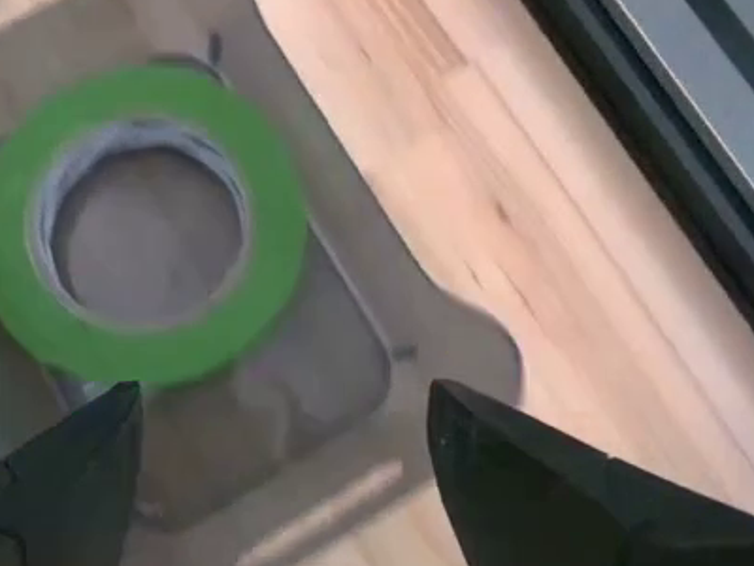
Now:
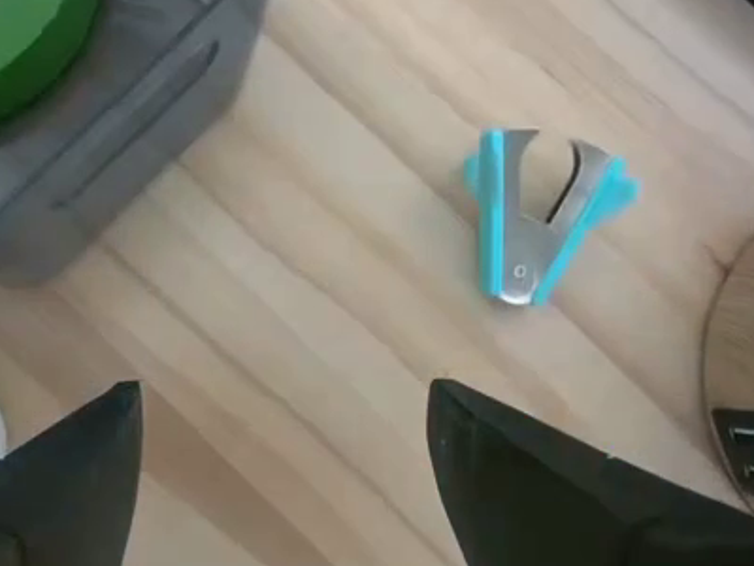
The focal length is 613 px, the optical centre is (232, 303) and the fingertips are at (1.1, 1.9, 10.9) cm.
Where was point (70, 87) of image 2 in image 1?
[232, 370]
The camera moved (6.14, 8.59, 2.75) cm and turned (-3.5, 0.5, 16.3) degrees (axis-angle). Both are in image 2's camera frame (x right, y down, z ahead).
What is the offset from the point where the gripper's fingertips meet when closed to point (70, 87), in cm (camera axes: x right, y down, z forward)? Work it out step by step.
Same point in image 1: (232, 370)
Lens distortion: small
Without the rotation = (232, 370) rotated by (3.5, -0.5, -16.3) degrees = (240, 331)
Disparity in y = 331 - 87 = 244 px
Pixels from centre = 331 - 303 = 28 px
Depth = (focal length * move down - pixels from centre * move ahead) / disparity = (613 * 8.59 - 28 * 2.75) / 244 = (5265.67 - 77) / 244 = 5188.67 / 244 = 21.3 cm
Right of the camera = (x - centre x) * depth / focal length = (70 - 232) * 21.3 / 613 = -5.6 cm
Down from the camera = (y - centre y) * depth / focal length = (87 - 303) * 21.3 / 613 = -7.5 cm
Offset = (right, down, depth) - fingertips = (-5.6, -7.5, 21.3) - (1.1, 1.9, 10.9) = (-6.7, -9.4, 10.4) cm
Is that point where the fingertips would close? no
